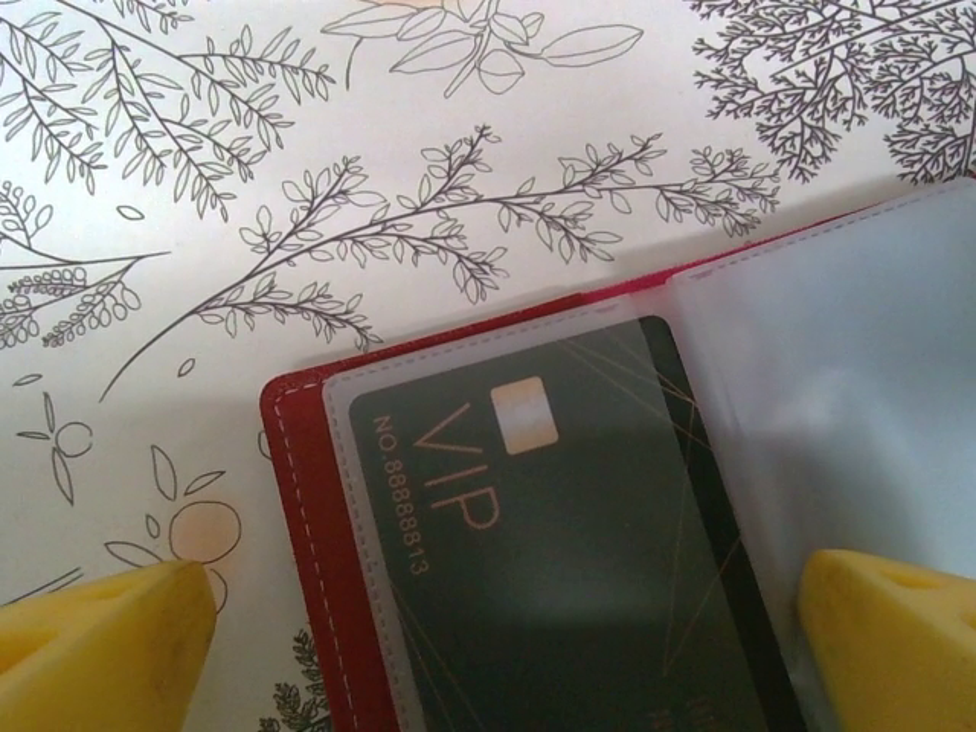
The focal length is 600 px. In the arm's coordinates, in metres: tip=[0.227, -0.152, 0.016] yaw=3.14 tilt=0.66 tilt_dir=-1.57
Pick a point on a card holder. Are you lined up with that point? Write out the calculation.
Card holder: at (298, 520)
Spot straight below the gripper: (504, 584)
Offset right in the image: about -0.033 m
Offset up in the image: about 0.011 m
Image right, in the arm's axes = (cos(yaw), sin(yaw)) = (cos(3.14), sin(3.14)) = (-1.000, 0.002)
Image up, in the arm's axes = (-sin(yaw), cos(yaw)) = (-0.002, -1.000)
Move = offset right * image right + offset up * image up = -0.033 * (-1.000, 0.002) + 0.011 * (-0.002, -1.000) = (0.033, -0.011) m
Target = tip + move = (0.227, -0.152) + (0.033, -0.011) = (0.260, -0.163) m
Distance to move = sqrt(0.033^2 + (-0.011)^2) = 0.035 m
Lined up (within 0.02 m)? 0.035 >= 0.02, so no
